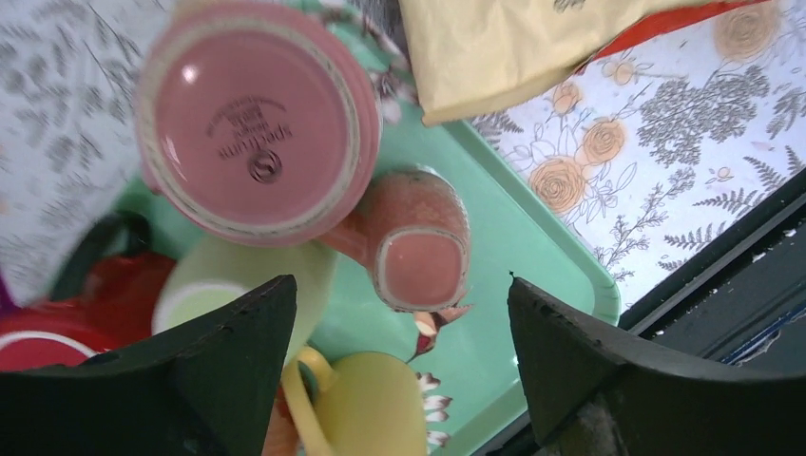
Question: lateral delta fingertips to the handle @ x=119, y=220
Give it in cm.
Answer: 16.3 left

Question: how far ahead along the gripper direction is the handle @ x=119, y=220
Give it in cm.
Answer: 7.4

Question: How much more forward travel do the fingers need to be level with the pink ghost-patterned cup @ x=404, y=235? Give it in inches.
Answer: 1.4

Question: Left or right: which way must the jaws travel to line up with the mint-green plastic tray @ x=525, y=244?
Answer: right

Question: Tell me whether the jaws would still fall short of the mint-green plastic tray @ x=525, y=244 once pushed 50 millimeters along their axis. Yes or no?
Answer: Yes

